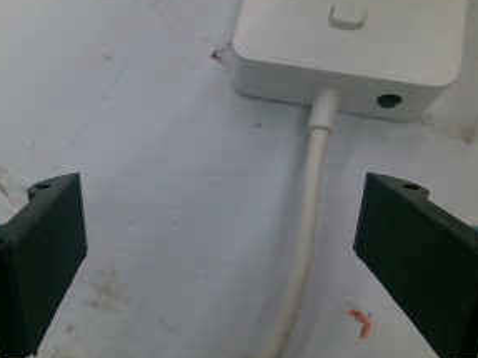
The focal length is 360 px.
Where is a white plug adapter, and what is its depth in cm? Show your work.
Pixel: (368, 44)
Edges: (237, 54), (460, 54)
Apparent size = 460 - 237 = 223 px
Actual size ~ 8.3 cm
Distance = focal length * actual size / apparent size = 360 * 8.3 / 223 = 13.4 cm
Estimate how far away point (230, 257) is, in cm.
15.6
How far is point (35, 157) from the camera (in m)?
0.182
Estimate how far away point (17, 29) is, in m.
0.206
